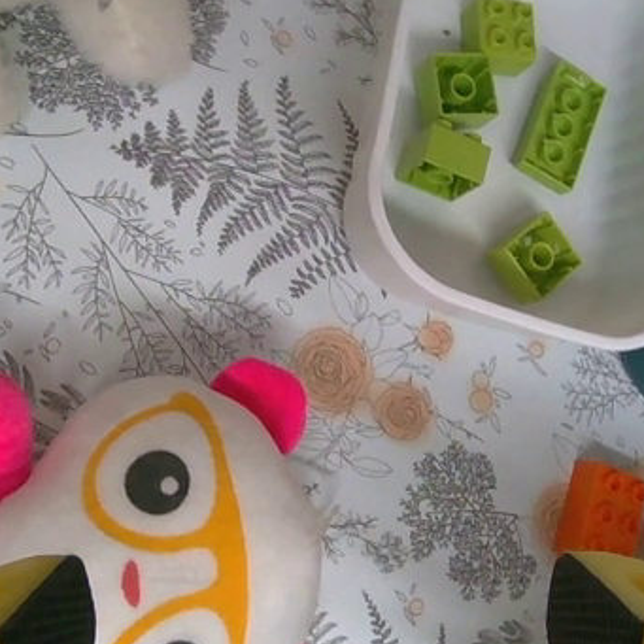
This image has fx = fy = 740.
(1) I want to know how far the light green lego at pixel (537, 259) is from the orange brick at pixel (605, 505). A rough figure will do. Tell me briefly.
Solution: ~5 inches
